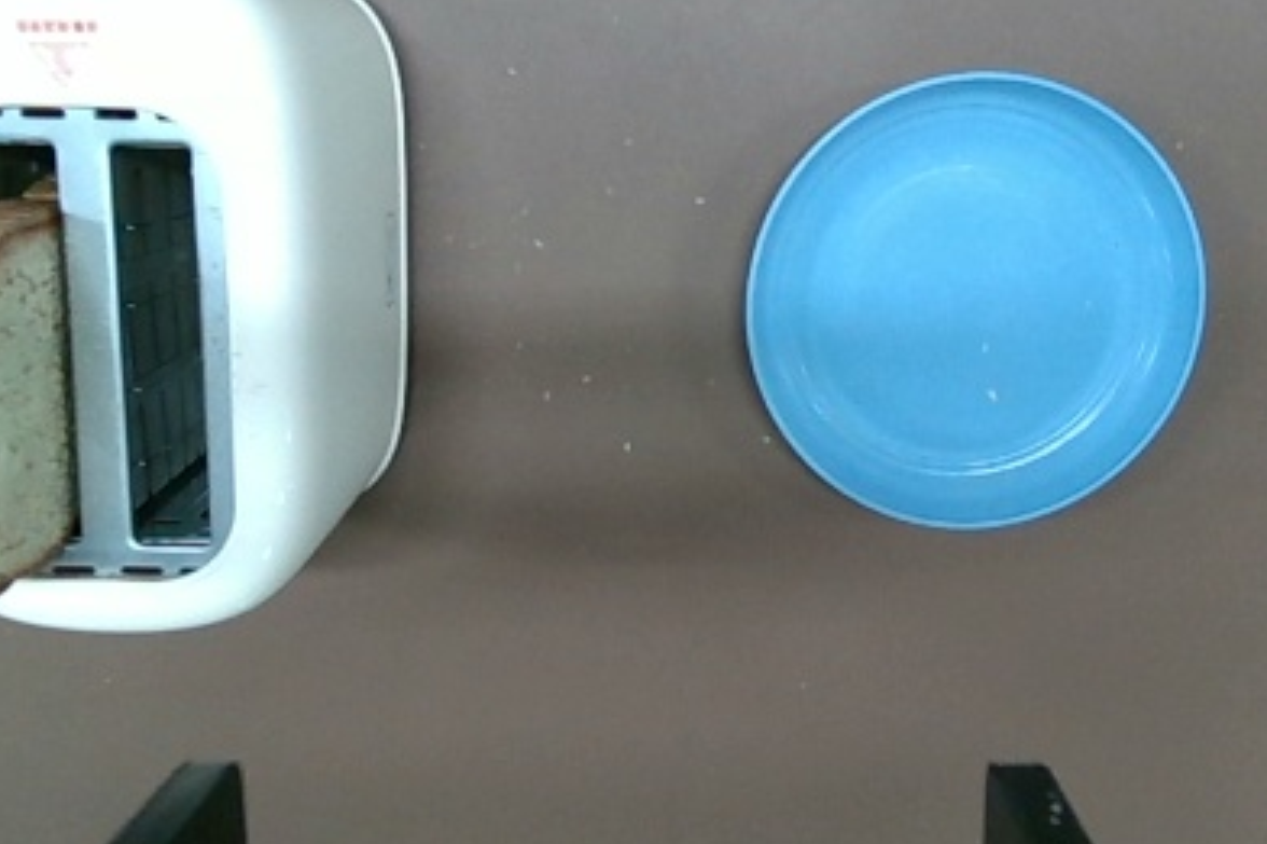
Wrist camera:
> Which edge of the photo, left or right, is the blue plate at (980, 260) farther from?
left
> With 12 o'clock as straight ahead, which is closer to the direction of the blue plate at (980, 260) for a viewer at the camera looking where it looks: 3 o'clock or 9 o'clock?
3 o'clock
